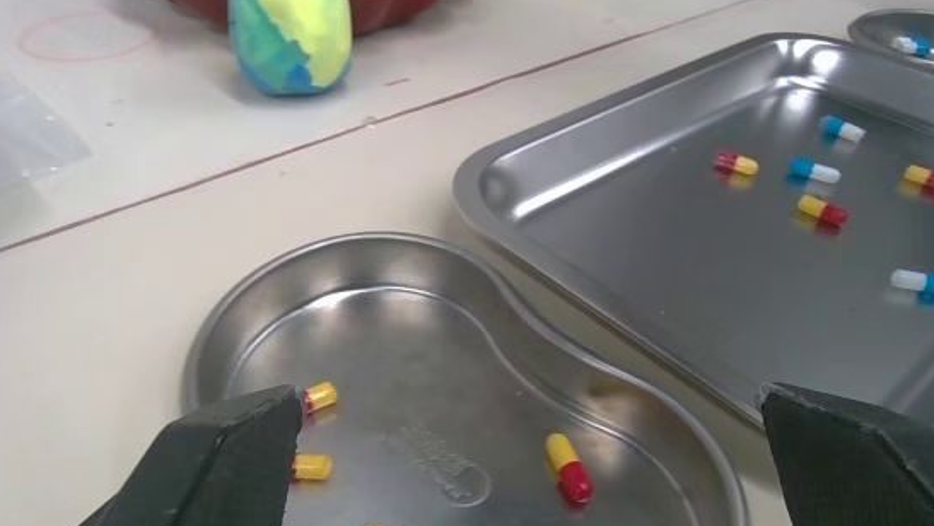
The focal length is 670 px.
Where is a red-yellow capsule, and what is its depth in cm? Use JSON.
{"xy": [572, 482], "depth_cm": 19.4}
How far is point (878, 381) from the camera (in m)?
0.230
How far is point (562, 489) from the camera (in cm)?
19.5
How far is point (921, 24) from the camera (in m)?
0.458
